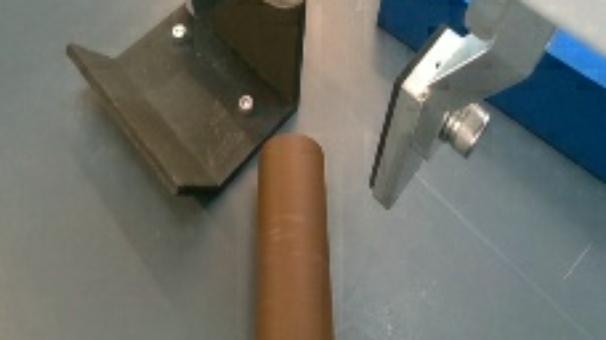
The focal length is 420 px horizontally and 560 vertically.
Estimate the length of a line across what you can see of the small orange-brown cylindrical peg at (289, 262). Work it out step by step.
True size ~ 3.6 cm
Edge pixels: (259, 262), (328, 262)
Size in the image = 328 - 259 = 69 px
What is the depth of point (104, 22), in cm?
33.8
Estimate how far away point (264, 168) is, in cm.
24.1
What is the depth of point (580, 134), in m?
0.269
